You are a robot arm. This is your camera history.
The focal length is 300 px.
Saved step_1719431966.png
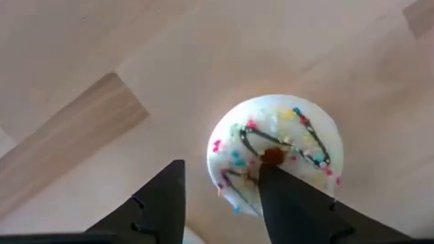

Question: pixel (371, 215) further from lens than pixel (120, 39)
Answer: Yep

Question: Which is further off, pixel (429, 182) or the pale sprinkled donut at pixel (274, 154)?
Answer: pixel (429, 182)

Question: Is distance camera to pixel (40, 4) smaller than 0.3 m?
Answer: Yep

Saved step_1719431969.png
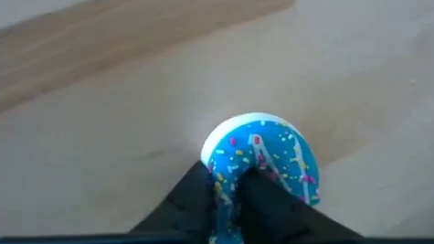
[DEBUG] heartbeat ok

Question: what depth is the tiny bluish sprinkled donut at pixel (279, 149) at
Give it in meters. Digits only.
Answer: 0.103

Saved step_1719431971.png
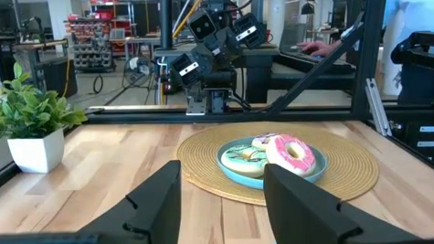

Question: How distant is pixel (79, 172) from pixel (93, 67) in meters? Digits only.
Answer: 3.614

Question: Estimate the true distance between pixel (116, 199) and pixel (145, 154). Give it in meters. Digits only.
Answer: 0.108

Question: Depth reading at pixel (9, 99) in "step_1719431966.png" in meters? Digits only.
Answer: 0.124

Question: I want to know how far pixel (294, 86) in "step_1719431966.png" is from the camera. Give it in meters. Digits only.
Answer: 0.126

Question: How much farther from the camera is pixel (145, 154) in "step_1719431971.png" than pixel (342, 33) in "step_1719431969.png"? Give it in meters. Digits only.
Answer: 0.325

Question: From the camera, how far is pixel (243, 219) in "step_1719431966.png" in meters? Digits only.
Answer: 0.148

